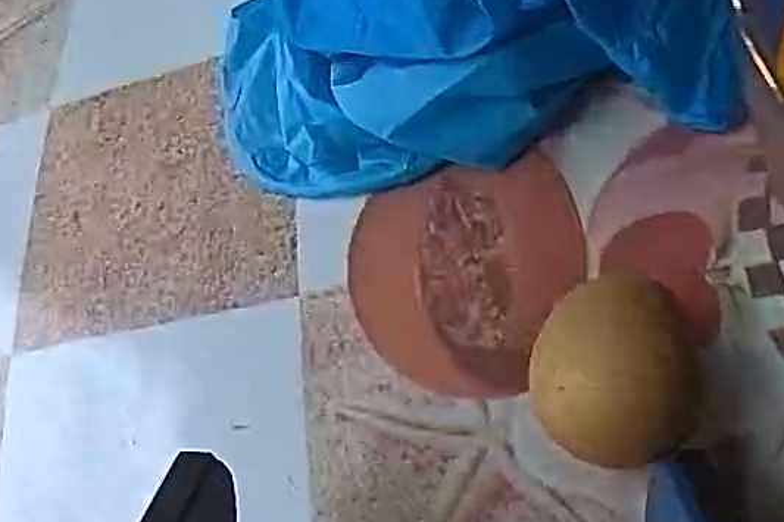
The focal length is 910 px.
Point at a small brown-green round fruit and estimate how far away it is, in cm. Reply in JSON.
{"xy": [618, 384], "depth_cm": 11.6}
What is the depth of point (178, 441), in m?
0.151
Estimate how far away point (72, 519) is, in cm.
14.7
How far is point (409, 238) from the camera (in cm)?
16.1
